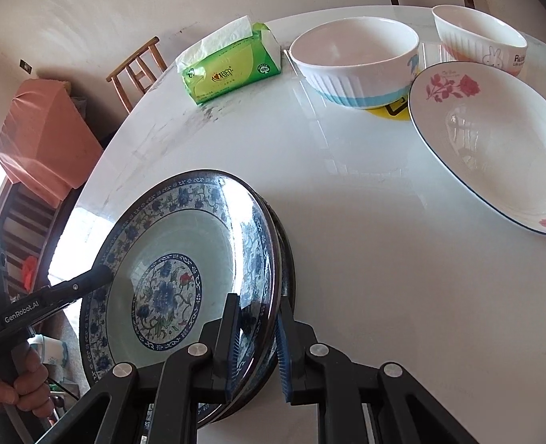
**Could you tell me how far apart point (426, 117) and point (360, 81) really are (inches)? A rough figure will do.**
2in.

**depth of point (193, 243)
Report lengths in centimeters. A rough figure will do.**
17cm.

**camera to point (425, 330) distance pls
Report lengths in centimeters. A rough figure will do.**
11cm.

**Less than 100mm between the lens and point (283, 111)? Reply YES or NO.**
NO.

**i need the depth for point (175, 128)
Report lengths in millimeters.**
336mm.

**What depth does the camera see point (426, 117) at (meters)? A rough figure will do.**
0.15m.

